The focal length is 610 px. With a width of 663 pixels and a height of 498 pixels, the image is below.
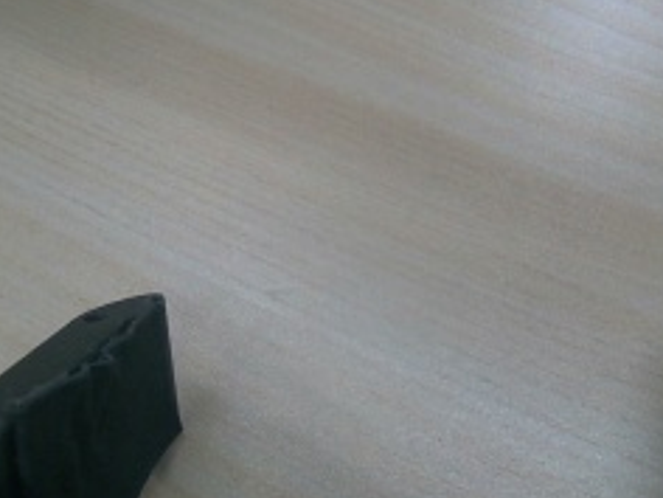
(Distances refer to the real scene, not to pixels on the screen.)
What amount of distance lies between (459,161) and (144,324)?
0.07 m

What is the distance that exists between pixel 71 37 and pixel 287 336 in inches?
3.61

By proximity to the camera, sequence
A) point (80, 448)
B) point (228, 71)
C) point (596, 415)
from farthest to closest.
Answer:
1. point (228, 71)
2. point (596, 415)
3. point (80, 448)

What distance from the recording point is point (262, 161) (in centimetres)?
12.5

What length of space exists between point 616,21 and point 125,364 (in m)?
0.13

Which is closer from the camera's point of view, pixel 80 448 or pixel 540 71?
pixel 80 448

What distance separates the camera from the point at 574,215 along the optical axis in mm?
113

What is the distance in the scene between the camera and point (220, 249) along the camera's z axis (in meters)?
0.12

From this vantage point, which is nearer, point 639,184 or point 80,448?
point 80,448

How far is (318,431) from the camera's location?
0.322 feet

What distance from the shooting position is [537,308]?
0.10 m

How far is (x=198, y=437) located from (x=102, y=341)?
0.04 m

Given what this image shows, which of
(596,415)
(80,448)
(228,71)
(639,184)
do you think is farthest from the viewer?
(228,71)

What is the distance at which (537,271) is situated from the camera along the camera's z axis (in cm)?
10.8

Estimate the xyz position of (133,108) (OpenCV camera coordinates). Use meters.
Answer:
(-0.042, -0.030, 0.136)

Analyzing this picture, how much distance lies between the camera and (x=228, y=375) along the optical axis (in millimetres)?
104

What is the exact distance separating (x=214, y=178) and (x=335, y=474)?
6.2 centimetres

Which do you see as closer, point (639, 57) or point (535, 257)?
point (535, 257)

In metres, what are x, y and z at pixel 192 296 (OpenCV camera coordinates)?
(-0.025, 0.009, 0.112)

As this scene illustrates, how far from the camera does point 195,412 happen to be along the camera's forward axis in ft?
0.34

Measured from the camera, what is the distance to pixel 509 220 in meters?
0.11

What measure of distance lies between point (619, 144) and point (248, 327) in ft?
0.27

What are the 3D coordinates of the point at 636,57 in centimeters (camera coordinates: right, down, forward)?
(6.7, -4.2, 13.0)
